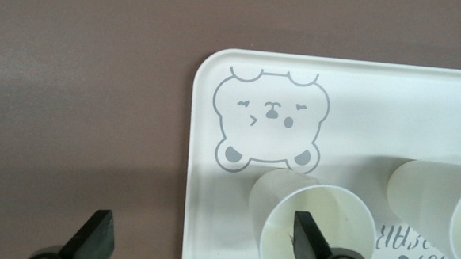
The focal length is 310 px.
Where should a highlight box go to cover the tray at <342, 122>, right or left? Right
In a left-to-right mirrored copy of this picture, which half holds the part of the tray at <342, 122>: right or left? Left
